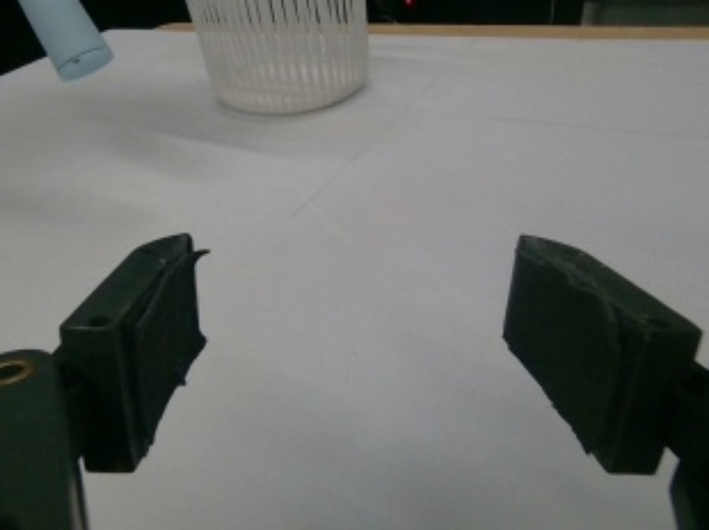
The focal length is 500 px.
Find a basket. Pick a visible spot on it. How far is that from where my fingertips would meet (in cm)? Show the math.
Where the fingertips would meet: at (351, 284), depth ≈ 11.2 cm
Basket: at (282, 30), depth ≈ 31.3 cm
Forward = object depth − fingertip depth = 31.3 − 11.2 = 20.1 cm
Right of the fingertips ≈ -2.8 cm
Down from the fingertips ≈ -14.8 cm
Distance = √(forward² + right² + down²) = √(20.1² + (-2.8)² + (-14.8)²) = 25.1 cm
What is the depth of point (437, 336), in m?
0.180
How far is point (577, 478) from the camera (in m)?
0.135
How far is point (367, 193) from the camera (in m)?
0.260
